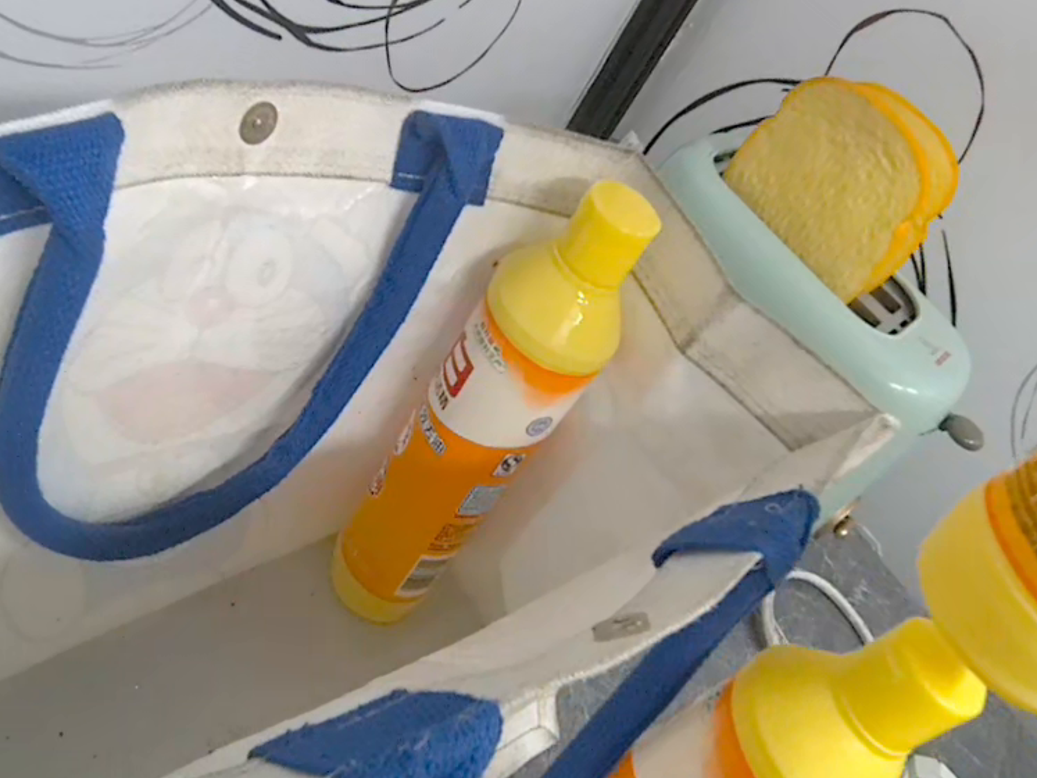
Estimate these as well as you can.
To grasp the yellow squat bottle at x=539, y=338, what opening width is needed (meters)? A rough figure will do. 0.05 m.
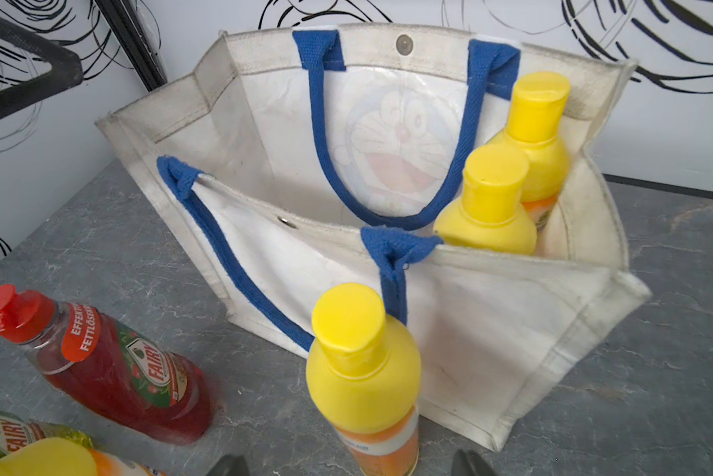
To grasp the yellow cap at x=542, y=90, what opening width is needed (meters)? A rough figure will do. 0.03 m.
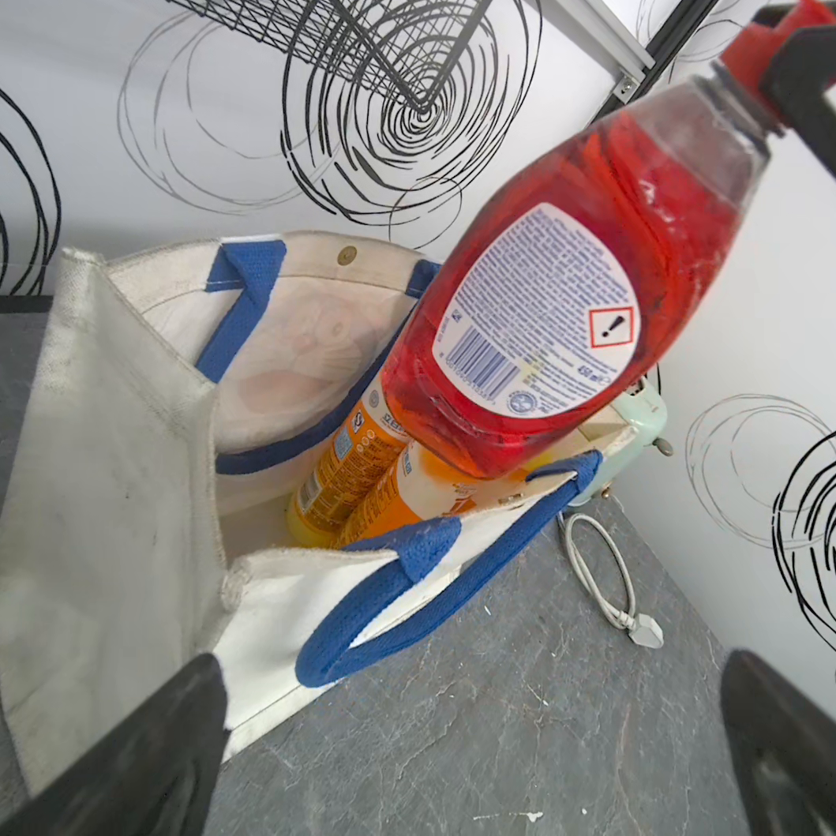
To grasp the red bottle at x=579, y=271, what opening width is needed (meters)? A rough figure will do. 0.07 m.
